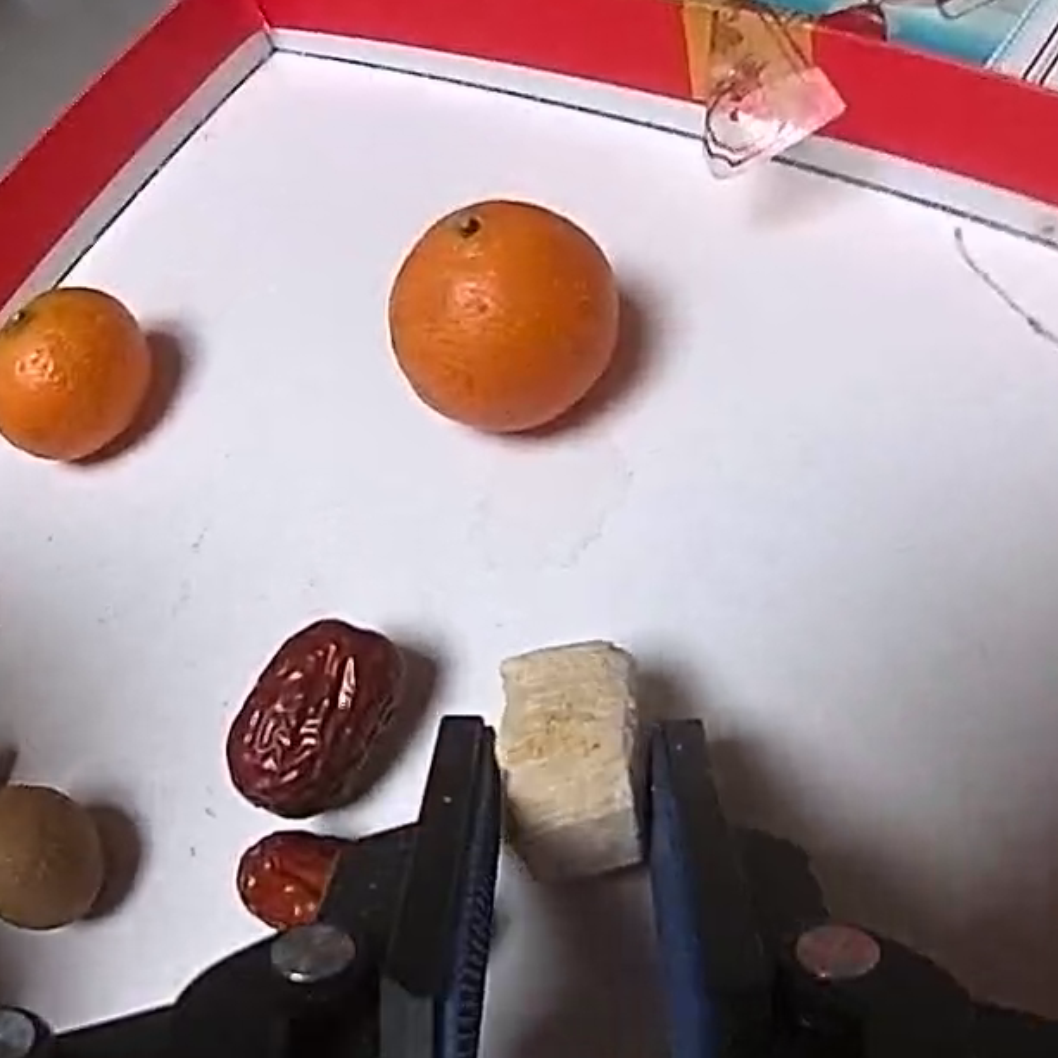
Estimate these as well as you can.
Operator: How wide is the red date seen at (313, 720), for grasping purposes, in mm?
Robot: The red date seen at (313, 720): about 18 mm.
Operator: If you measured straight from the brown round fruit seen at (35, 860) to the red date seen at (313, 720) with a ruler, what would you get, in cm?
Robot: I get 4.7 cm.
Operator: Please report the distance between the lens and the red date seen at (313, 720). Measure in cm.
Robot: Somewhere near 12.8 cm.
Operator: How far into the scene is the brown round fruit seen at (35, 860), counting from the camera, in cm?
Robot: Looks like 12.6 cm.
